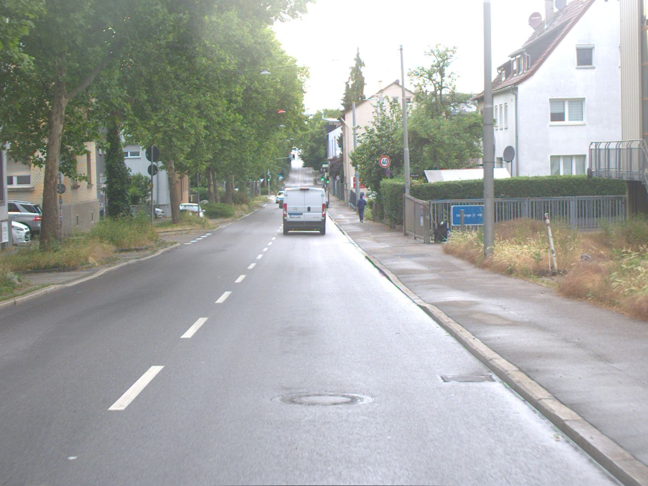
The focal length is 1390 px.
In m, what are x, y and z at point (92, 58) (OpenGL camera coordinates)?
(-6.26, 4.96, -37.56)

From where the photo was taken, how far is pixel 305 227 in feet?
216

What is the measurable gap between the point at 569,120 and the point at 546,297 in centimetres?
5014

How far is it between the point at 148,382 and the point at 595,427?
4.58 metres

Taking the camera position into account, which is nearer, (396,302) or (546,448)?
(546,448)

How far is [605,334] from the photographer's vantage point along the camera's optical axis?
50.8ft

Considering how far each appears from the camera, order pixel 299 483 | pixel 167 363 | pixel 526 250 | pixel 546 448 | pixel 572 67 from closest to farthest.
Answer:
pixel 299 483, pixel 546 448, pixel 167 363, pixel 526 250, pixel 572 67

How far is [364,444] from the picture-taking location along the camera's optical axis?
9294 millimetres

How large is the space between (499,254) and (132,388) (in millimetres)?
19901

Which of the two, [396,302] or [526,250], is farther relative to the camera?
[526,250]

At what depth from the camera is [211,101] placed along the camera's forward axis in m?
67.3

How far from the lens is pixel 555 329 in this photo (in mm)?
16344

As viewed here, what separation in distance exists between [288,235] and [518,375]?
4785 centimetres

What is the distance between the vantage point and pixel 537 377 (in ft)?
39.7

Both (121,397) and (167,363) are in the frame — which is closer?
(121,397)

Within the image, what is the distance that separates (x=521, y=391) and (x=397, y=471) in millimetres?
3777

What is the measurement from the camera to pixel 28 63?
107 ft

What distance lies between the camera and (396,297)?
77.4ft

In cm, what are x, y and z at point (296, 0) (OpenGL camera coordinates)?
(-104, 924, -5307)

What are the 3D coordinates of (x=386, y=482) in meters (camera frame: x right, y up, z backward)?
(0.36, -1.36, -7.94)

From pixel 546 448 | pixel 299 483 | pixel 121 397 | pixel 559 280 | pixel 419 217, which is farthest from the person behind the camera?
pixel 419 217

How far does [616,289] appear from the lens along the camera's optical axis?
64.8ft

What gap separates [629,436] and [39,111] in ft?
109
